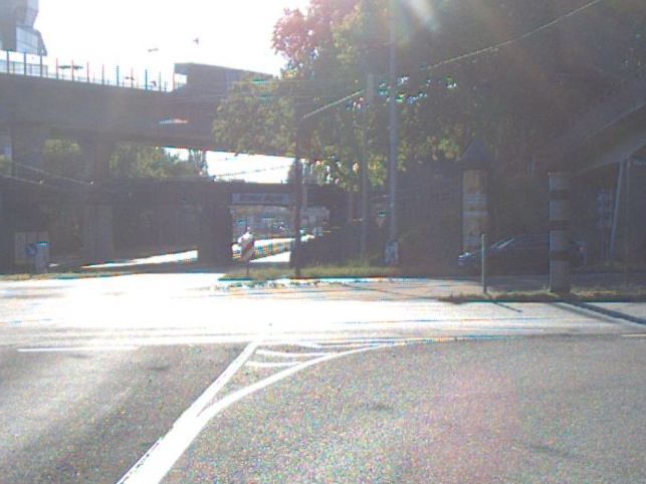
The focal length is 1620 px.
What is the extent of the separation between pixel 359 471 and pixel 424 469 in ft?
1.60

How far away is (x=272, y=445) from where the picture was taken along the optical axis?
38.1 feet

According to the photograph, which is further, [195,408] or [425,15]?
[425,15]

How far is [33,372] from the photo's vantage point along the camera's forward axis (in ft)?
58.6

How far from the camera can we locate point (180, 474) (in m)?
10.2

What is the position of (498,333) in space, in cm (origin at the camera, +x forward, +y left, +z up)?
(2348, -255, -127)

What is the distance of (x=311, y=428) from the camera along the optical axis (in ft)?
41.1

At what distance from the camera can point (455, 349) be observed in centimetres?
2044

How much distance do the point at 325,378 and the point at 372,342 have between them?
4894 mm

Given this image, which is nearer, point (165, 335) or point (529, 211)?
point (165, 335)

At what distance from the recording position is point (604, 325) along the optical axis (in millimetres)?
25176

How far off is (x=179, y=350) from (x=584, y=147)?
2289 inches

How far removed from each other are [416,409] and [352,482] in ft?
13.2

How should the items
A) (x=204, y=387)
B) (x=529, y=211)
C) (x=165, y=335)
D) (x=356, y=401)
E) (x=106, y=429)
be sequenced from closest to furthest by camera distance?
(x=106, y=429), (x=356, y=401), (x=204, y=387), (x=165, y=335), (x=529, y=211)

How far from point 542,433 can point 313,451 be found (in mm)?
2040

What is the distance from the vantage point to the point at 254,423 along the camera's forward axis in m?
12.9

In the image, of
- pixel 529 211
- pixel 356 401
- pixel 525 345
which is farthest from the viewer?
pixel 529 211

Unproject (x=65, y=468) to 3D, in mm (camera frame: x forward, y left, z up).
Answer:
(10516, 1650, -1388)

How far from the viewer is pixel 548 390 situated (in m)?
15.7

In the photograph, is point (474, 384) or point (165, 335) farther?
point (165, 335)

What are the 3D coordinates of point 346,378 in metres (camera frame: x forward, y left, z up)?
(16.85, -0.24, -1.34)

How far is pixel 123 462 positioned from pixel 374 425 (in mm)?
2634

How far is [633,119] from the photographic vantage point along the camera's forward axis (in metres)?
68.1
